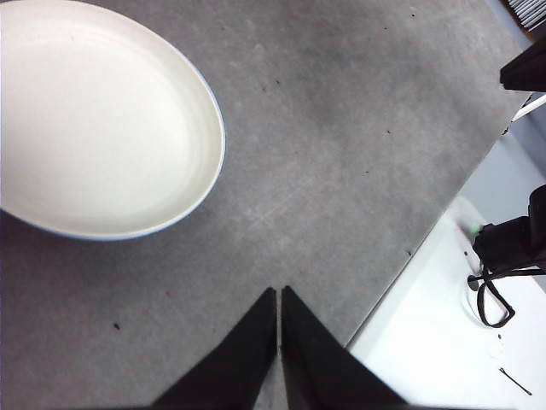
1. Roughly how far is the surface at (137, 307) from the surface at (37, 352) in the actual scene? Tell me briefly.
roughly 2.7in
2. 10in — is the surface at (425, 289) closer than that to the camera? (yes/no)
no
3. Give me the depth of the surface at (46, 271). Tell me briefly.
10.7in or so.
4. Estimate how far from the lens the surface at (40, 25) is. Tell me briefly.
Roughly 11.2in from the viewpoint.
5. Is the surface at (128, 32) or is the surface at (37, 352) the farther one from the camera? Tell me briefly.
The surface at (128, 32).
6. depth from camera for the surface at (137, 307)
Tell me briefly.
It's 11.6in away.
